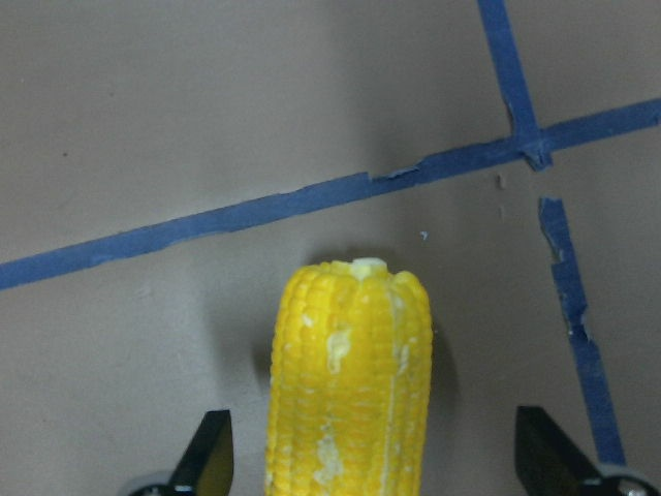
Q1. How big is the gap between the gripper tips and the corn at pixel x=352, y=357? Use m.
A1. The distance from the fingertips to the corn at pixel x=352, y=357 is 0.037 metres.

